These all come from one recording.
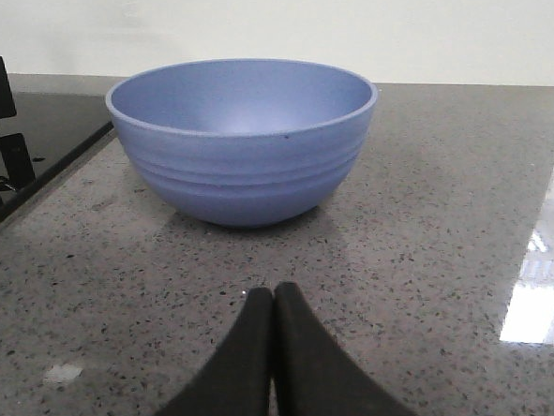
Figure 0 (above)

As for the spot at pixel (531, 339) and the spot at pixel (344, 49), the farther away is the spot at pixel (344, 49).
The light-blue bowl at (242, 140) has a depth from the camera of 7.7 inches.
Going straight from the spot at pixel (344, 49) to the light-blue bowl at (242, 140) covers 15.6 inches.
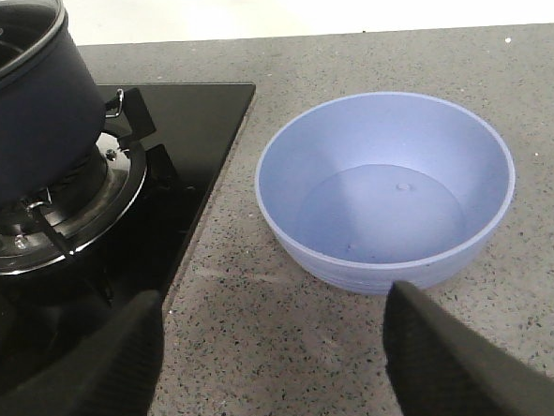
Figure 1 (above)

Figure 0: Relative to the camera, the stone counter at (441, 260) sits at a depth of 9.5 inches.
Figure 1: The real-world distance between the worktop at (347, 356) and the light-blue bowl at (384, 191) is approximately 4.9 inches.
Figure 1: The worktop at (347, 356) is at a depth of 10.8 inches.
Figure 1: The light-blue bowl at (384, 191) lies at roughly 13.3 inches from the camera.
